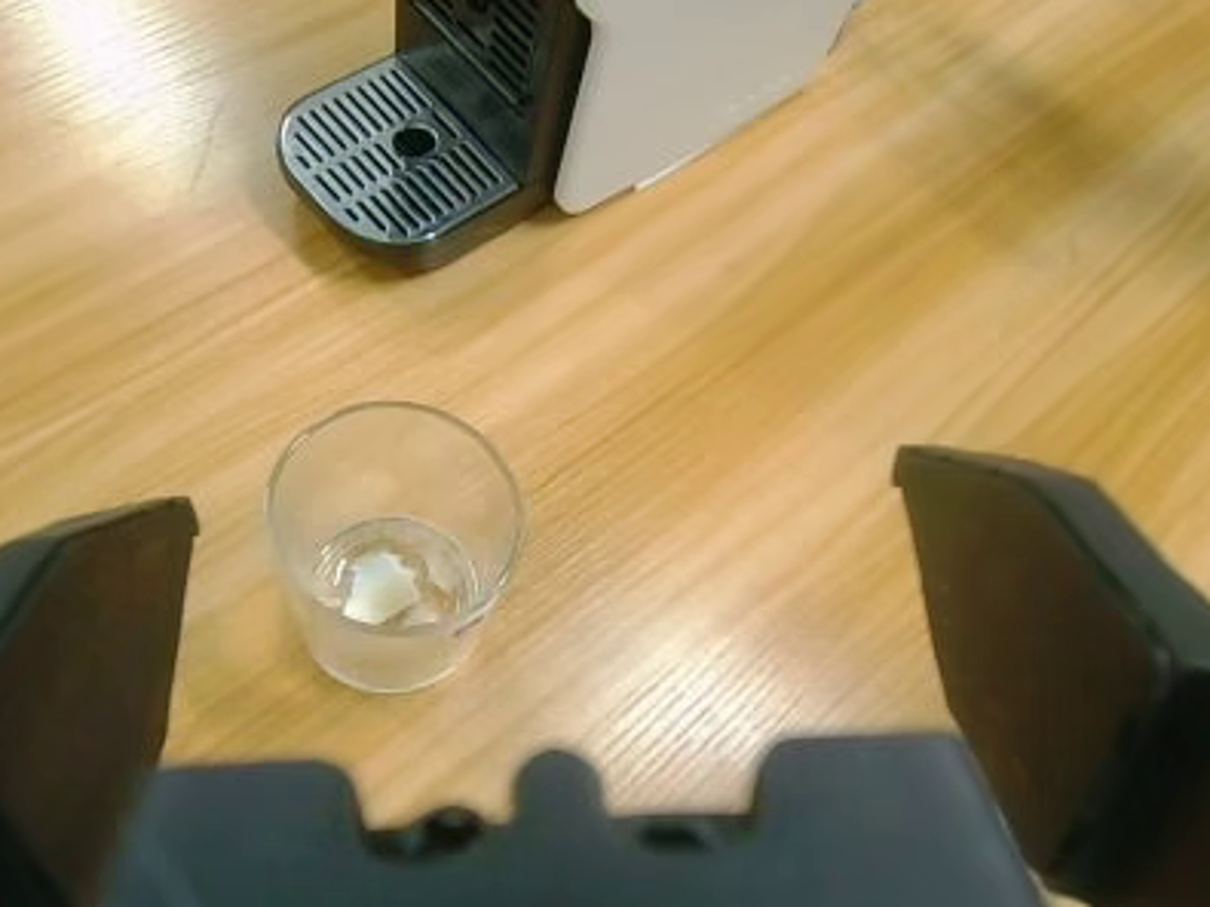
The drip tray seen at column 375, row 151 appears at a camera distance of 36.6 cm.
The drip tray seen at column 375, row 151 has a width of 8.2 cm.
